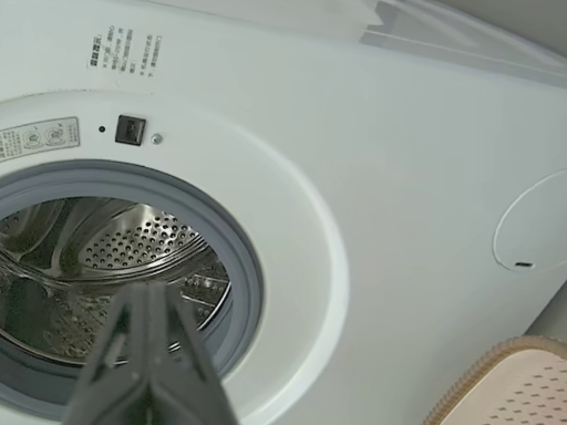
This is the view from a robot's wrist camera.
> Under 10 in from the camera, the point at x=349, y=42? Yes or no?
No.
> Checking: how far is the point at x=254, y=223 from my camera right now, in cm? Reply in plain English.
The distance from the camera to the point at x=254, y=223 is 51.4 cm.
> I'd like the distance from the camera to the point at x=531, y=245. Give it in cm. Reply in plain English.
Seen from the camera, the point at x=531, y=245 lies at a depth of 59.0 cm.
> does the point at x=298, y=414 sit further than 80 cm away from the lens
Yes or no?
No.
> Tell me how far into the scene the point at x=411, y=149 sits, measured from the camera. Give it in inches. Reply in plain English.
From the lens, the point at x=411, y=149 is about 19.5 in away.
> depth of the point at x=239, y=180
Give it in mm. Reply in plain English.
From the lens, the point at x=239, y=180 is about 487 mm away.
